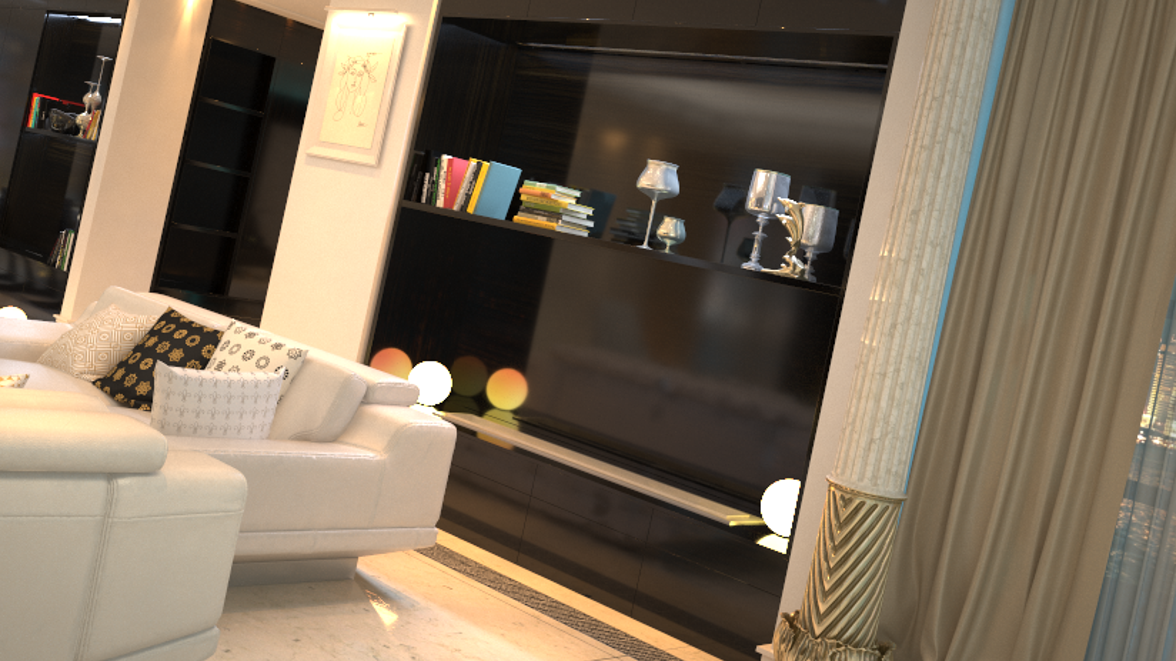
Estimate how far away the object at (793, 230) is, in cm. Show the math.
Edges: (793, 200), (787, 275)
Actual size ≈ 28.4 cm
Apparent size = √((793 − 787)² + (275 − 200)²) = 75 px
Focal length ≈ 1270 px
Depth = focal length × actual size ÷ apparent size = 1270 × 28.4 ÷ 75 = 480.9 cm
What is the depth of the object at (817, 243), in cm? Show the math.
Edges: (814, 204), (814, 281)
Actual size ≈ 30.6 cm
Apparent size = 281 − 204 = 77 px
Depth = focal length × actual size ÷ apparent size = 1270 × 30.6 ÷ 77 = 504.7 cm
